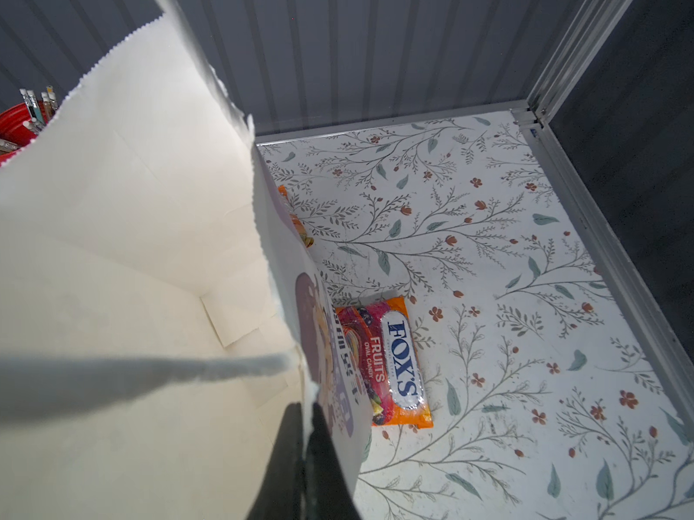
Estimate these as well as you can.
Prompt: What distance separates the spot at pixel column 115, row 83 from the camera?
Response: 108 mm.

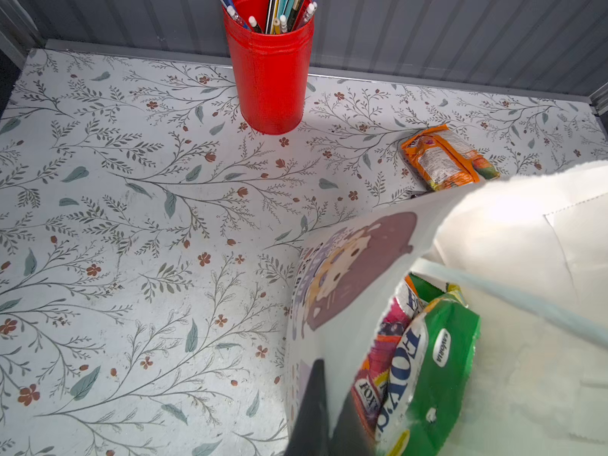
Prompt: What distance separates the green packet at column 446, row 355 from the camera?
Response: 185 mm.

